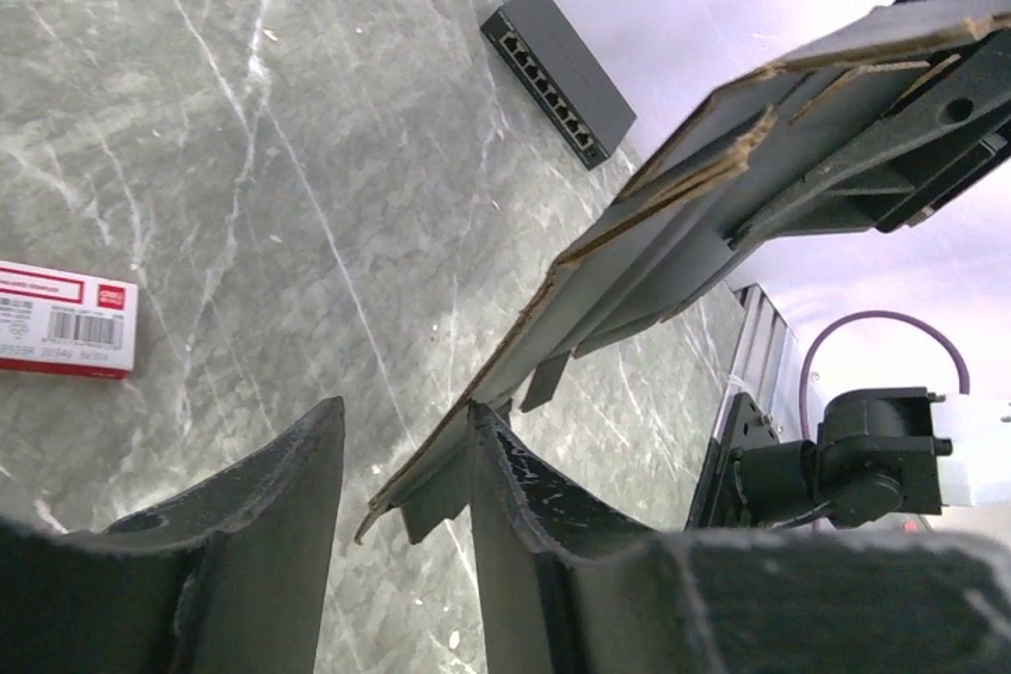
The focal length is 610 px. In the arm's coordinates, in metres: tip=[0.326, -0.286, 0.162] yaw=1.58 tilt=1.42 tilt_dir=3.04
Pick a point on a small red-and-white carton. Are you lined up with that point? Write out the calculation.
Small red-and-white carton: at (11, 316)
Spot straight below the gripper: (208, 513)
Gap right in the image ~ -0.088 m
Gap up in the image ~ 0.055 m
Image right, in the arm's axes = (cos(yaw), sin(yaw)) = (cos(1.58), sin(1.58)) = (-0.009, 1.000)
Image up, in the arm's axes = (-sin(yaw), cos(yaw)) = (-1.000, -0.009)
Move = gap right * image right + gap up * image up = -0.088 * (-0.009, 1.000) + 0.055 * (-1.000, -0.009) = (-0.054, -0.088) m
Target = tip + move = (0.326, -0.286) + (-0.054, -0.088) = (0.272, -0.374) m
Distance to move = sqrt((-0.054)**2 + (-0.088)**2) = 0.103 m
Lined up (within 0.02 m)? 0.103 >= 0.02, so no
